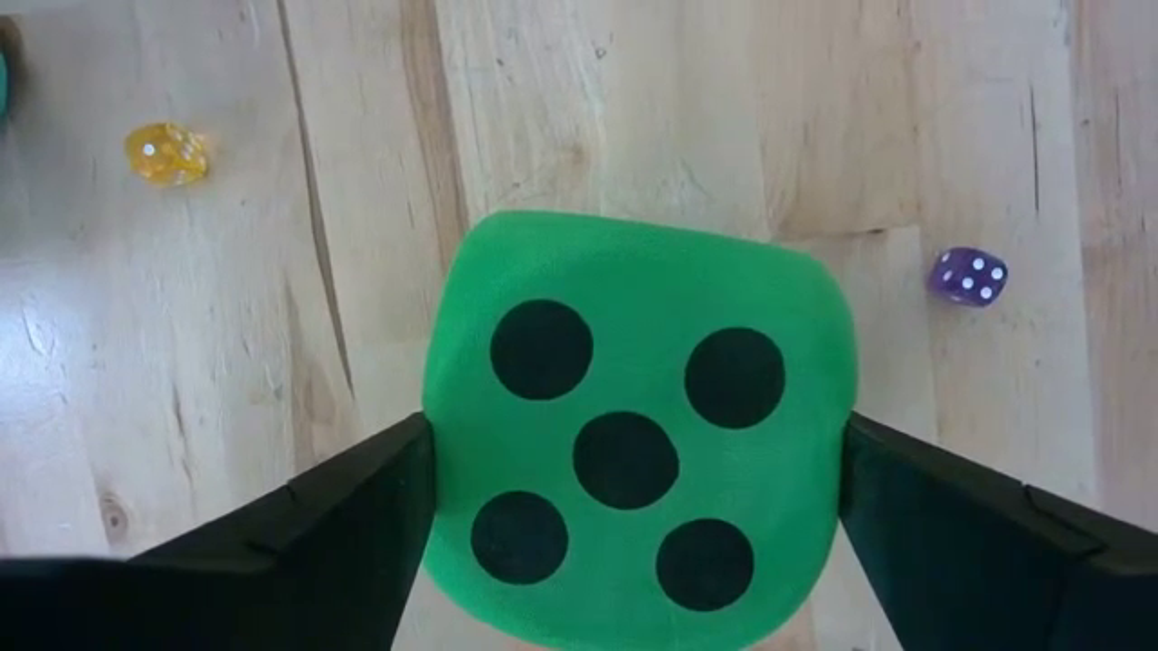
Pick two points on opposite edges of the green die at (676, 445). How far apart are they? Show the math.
Real size ≈ 6.9 cm
Endpoints: (425, 412), (838, 467)
Size in pixels = √((838 - 425)² + (467 - 412)²) = 417 px
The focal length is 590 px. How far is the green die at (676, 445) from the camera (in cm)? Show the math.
Distance = focal length × real size / size in pixels = 590 × 6.9 / 417 = 9.8 cm
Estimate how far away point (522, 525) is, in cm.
9.9
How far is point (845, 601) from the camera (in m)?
0.182
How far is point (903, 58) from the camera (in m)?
0.166
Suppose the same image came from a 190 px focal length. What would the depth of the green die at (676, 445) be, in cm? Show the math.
Distance = focal length × real size / size in pixels = 190 × 6.9 / 417 = 3.1 cm
